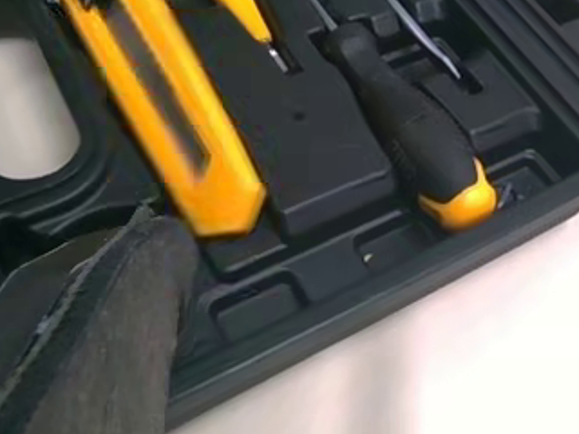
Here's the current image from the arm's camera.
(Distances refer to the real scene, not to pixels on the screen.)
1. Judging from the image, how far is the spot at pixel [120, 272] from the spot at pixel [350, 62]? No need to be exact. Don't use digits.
one hundred seventy-three millimetres
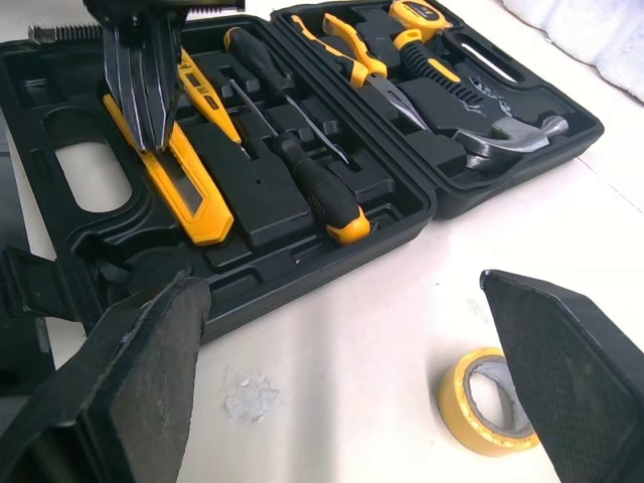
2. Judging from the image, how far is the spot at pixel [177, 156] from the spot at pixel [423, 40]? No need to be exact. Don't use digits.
two hundred sixty-nine millimetres
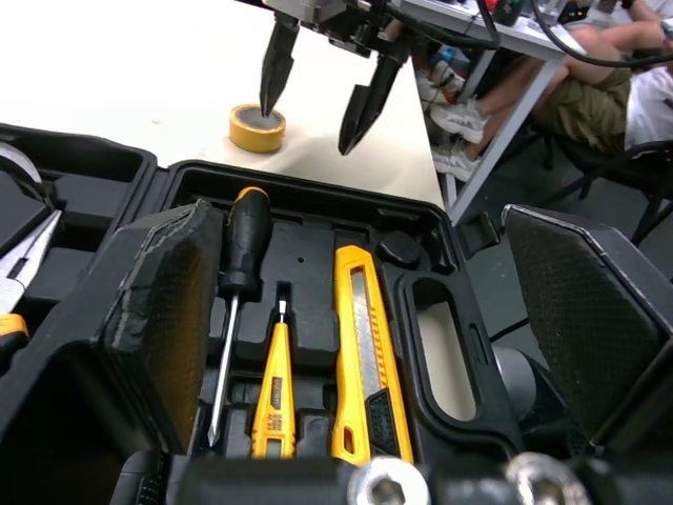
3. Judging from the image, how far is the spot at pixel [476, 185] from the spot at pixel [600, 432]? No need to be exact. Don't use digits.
one thousand three hundred seventeen millimetres
